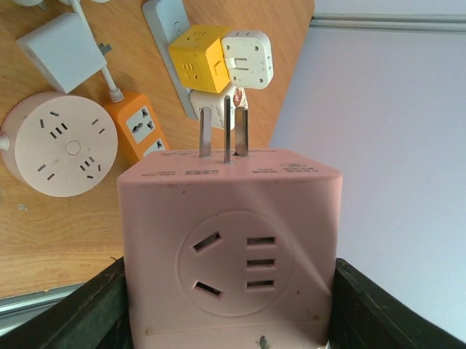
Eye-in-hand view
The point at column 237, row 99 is 0.086 m above the table.
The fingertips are 0.257 m off the table.
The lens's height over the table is 0.292 m.
